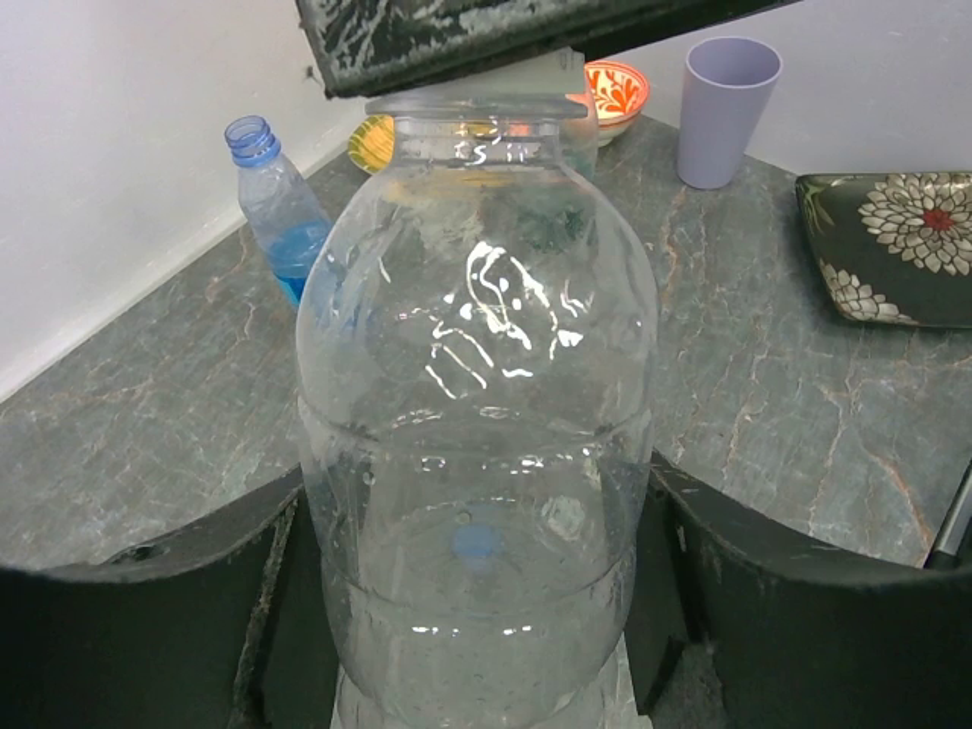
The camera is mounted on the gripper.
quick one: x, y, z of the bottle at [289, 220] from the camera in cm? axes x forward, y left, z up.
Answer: [43.3, 15.0, 10.6]
